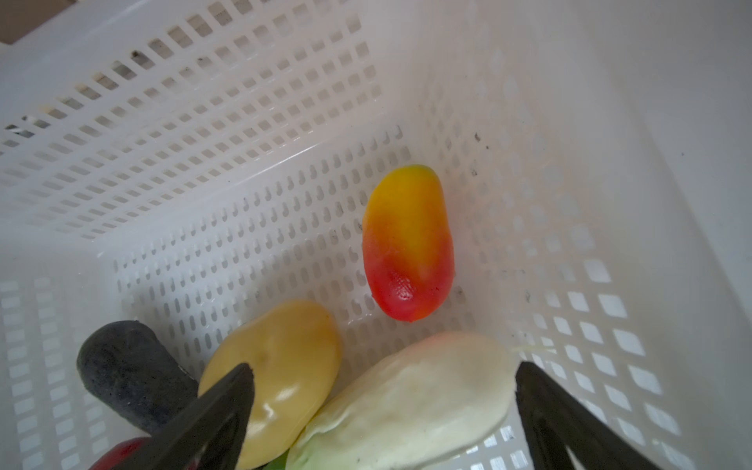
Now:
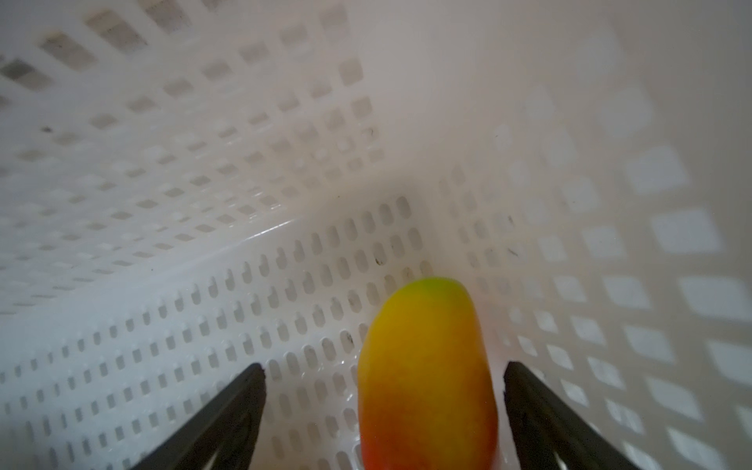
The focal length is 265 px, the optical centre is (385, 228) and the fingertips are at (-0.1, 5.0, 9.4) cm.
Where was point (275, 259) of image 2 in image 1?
[309, 173]
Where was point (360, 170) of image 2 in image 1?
[365, 103]
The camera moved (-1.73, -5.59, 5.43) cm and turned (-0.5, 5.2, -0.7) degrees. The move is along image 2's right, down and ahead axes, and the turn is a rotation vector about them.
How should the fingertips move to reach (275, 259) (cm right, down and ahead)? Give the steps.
Same point in image 1: (309, 173)
Lens distortion: small
With the camera's turn undone = (309, 173) rotated by (0.5, -5.2, 0.7) degrees = (283, 168)
Parallax in y = 168 − 259 = -91 px
Pixels from centre = 168 − 228 = -60 px
Depth = (focal length × move down − pixels from centre × move ahead) ÷ parallax = (265 × (-5.59) − (-60) × 5.43) ÷ (-91) = (-1481.35 − (-325.8)) ÷ (-91) = -1155.55 ÷ (-91) = 12.7 cm
Right of the camera = (x − centre x) × depth ÷ focal length = (275 − 385) × 12.7 ÷ 265 = -5.3 cm
Down from the camera = (y − centre y) × depth ÷ focal length = (259 − 228) × 12.7 ÷ 265 = 1.5 cm
From the fingertips = (right, down, depth) − fingertips = (-5.3, 1.5, 12.7) − (-0.1, 5.0, 9.4) = (-5.2, -3.5, 3.3) cm
Between the fingers? no
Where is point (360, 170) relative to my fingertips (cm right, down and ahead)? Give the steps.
Same point in image 1: (365, 103)
Lens distortion: small, but non-square pixels can throw off triangulation
Depth ≈ 12.3 cm
Right of the camera ≈ -1.2 cm
Down from the camera ≈ -2.5 cm
From the fingertips = (right, down, depth) − fingertips = (-1.2, -2.5, 12.3) − (-0.1, 5.0, 9.4) = (-1.1, -7.5, 2.9) cm
Between the fingers? no
